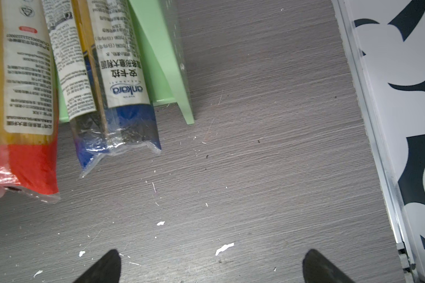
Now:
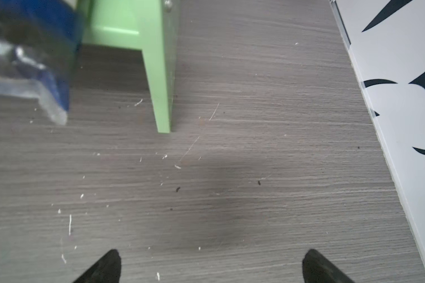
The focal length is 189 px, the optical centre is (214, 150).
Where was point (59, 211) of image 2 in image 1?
[146, 181]
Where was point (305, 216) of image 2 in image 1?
[291, 157]
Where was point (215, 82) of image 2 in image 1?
[217, 71]
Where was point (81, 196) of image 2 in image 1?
[154, 171]
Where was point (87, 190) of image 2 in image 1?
[156, 167]
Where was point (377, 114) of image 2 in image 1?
[364, 54]
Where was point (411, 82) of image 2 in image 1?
[389, 22]
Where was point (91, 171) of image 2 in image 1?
[154, 156]
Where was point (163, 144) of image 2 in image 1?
[191, 129]
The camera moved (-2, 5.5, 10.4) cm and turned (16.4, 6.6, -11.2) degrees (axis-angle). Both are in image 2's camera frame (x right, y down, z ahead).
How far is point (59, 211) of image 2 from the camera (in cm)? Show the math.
Match in image 1: (146, 181)
Lens distortion: small, but non-square pixels can throw off triangulation
Depth: about 17.7 cm
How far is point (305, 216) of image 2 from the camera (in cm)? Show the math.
Match in image 1: (291, 157)
Lens distortion: small, but non-square pixels can throw off triangulation
Depth: about 21.3 cm
